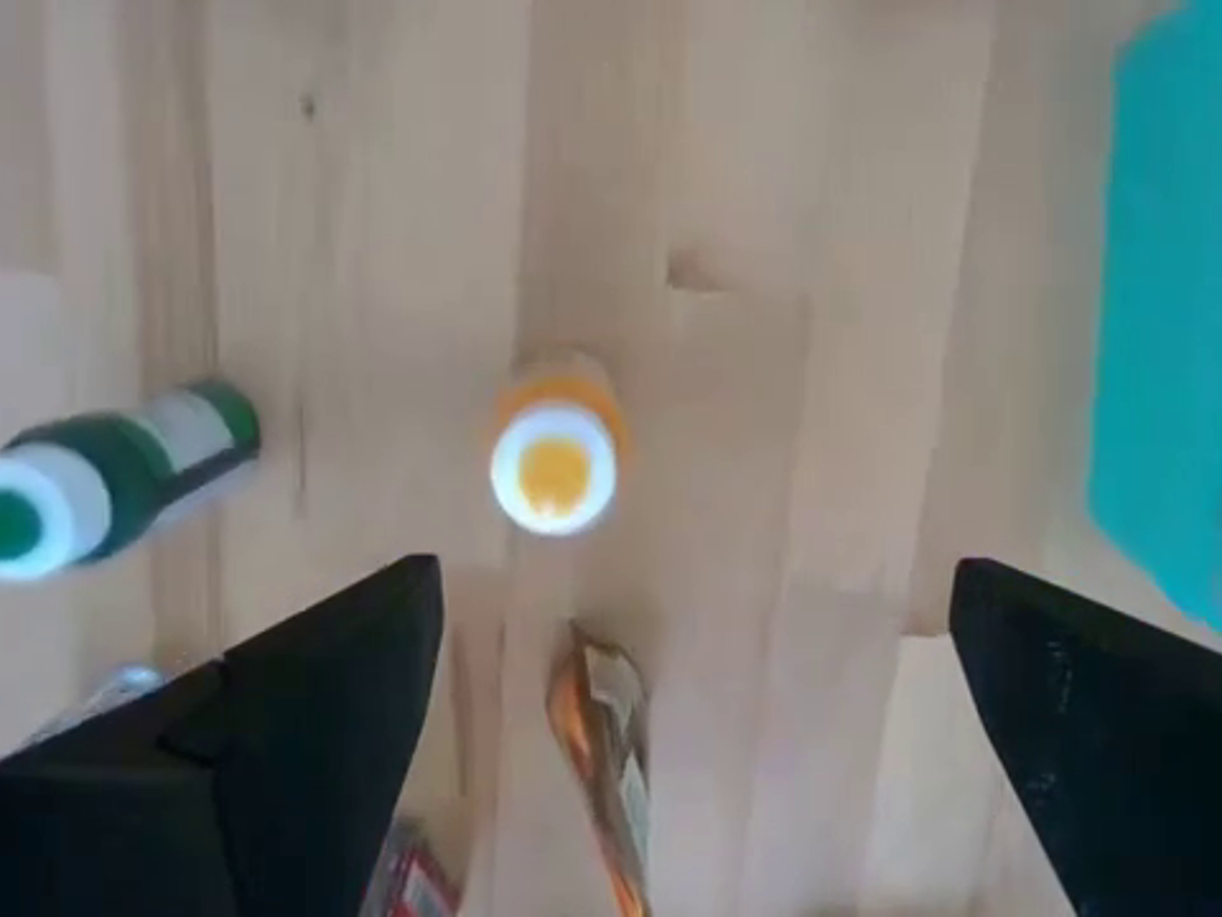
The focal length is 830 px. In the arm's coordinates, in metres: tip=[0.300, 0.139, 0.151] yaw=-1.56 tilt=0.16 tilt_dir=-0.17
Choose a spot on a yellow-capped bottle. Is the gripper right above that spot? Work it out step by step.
Yellow-capped bottle: at (556, 464)
Where the gripper would land: (646, 407)
Offset right in the image ≈ -0.024 m
Offset up in the image ≈ 0.003 m
Image right, in the arm's axes = (cos(yaw), sin(yaw)) = (cos(-1.56), sin(-1.56)) = (0.011, -1.000)
Image up, in the arm's axes = (-sin(yaw), cos(yaw)) = (1.000, 0.011)
Move = offset right × image right + offset up × image up = -0.024 × (0.011, -1.000) + 0.003 × (1.000, 0.011) = (0.003, 0.024) m
Goal = tip + move = (0.300, 0.139) + (0.003, 0.024) = (0.303, 0.163) m
Length of the move = √(0.003² + 0.024²) = 0.024 m
Lined up (within 0.02 m)? 0.024 ≥ 0.02, so no
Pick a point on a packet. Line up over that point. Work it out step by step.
Packet: at (602, 752)
Where the gripper would land: (646, 407)
Offset right in the image ≈ -0.015 m
Offset up in the image ≈ -0.078 m
Image right, in the arm's axes = (cos(yaw), sin(yaw)) = (cos(-1.56), sin(-1.56)) = (0.011, -1.000)
Image up, in the arm's axes = (-sin(yaw), cos(yaw)) = (1.000, 0.011)
Move = offset right × image right + offset up × image up = -0.015 × (0.011, -1.000) + (-0.078) × (1.000, 0.011) = (-0.078, 0.014) m
Goal = tip + move = (0.300, 0.139) + (-0.078, 0.014) = (0.222, 0.153) m
Length of the move = √((-0.078)² + 0.014²) = 0.079 m
Lined up already (within 0.02 m)? 0.079 ≥ 0.02, so no
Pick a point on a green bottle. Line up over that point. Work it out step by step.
Green bottle: at (98, 485)
Where the gripper would land: (646, 407)
Offset right in the image ≈ -0.128 m
Offset up in the image ≈ -0.005 m
Image right, in the arm's axes = (cos(yaw), sin(yaw)) = (cos(-1.56), sin(-1.56)) = (0.011, -1.000)
Image up, in the arm's axes = (-sin(yaw), cos(yaw)) = (1.000, 0.011)
Move = offset right × image right + offset up × image up = -0.128 × (0.011, -1.000) + (-0.005) × (1.000, 0.011) = (-0.006, 0.128) m
Goal = tip + move = (0.300, 0.139) + (-0.006, 0.128) = (0.294, 0.267) m
Length of the move = √((-0.006)² + 0.128²) = 0.128 m
Lined up already (within 0.02 m)? 0.128 ≥ 0.02, so no
